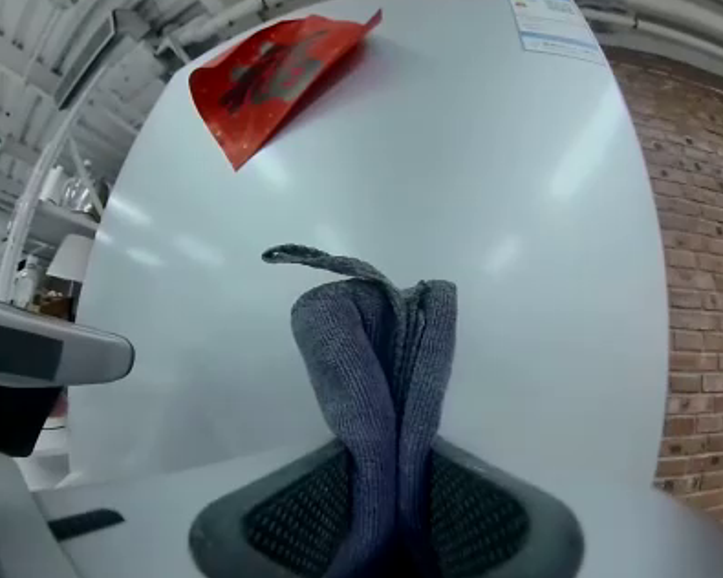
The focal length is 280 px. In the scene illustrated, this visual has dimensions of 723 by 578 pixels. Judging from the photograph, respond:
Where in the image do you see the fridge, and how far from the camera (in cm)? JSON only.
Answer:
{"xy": [540, 266], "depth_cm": 11.0}

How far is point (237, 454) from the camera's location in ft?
0.449

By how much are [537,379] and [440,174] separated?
111 millimetres

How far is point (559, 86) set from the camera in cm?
12.7

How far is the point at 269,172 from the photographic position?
174mm

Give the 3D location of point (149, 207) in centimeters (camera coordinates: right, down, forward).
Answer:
(-19.9, -7.7, 22.5)

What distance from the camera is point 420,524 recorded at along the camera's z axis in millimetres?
78

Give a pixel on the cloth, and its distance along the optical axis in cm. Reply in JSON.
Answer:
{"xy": [372, 359], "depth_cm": 9.6}

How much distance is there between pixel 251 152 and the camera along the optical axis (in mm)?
179

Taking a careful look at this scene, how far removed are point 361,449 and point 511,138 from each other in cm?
16.6

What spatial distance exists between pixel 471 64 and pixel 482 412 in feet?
0.693

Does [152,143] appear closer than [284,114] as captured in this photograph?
No

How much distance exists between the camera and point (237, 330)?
0.154 meters

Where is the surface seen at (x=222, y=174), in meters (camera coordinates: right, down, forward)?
(-0.105, -0.085, 0.191)

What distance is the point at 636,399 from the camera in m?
0.083

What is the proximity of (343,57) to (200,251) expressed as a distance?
0.184 meters

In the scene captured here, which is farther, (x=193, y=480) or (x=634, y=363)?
(x=193, y=480)

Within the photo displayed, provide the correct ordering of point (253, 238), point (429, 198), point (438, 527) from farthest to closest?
point (253, 238) → point (429, 198) → point (438, 527)

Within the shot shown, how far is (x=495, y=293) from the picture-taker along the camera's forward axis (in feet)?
0.376

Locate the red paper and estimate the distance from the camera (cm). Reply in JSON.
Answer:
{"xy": [273, 74], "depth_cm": 19.2}
